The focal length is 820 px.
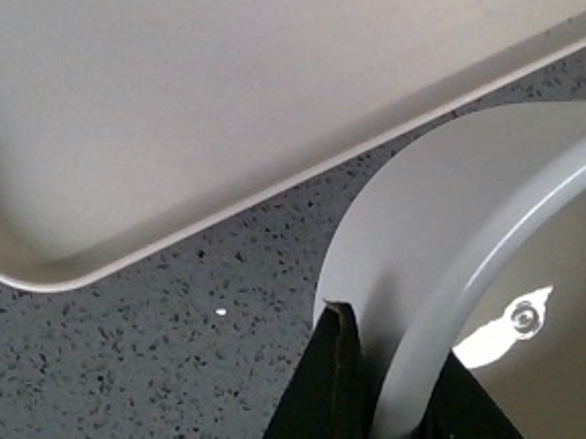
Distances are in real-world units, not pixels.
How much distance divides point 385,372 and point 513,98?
191mm

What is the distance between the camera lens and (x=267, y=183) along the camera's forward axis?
0.824 ft

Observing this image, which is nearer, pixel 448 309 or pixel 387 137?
pixel 448 309

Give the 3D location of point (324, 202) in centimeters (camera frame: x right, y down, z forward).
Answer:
(1.0, -0.6, 25.4)

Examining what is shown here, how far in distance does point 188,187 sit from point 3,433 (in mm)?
92

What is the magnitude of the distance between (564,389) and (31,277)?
15.7 centimetres

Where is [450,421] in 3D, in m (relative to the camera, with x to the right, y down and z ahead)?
(0.015, 0.019, 0.078)

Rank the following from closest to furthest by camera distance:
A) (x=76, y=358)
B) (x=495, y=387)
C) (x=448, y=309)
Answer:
(x=448, y=309) < (x=495, y=387) < (x=76, y=358)

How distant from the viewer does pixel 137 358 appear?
250 millimetres

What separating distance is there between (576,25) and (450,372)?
0.669 feet

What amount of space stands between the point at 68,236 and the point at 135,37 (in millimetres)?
67

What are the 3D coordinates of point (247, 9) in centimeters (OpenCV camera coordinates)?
(-1.5, -6.9, 26.0)

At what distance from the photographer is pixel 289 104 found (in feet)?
0.842

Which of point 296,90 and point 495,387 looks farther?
point 296,90

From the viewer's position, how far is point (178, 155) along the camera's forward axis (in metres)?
0.256

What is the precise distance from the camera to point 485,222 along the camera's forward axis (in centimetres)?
7.4

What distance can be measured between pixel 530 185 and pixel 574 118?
0.74 inches

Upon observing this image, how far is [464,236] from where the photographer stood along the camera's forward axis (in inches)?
3.01

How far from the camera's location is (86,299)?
0.251 meters

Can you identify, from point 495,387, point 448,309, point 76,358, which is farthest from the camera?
point 76,358

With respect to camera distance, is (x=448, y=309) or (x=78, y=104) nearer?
(x=448, y=309)

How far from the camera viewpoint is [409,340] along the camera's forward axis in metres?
0.077

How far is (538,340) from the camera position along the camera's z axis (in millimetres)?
172
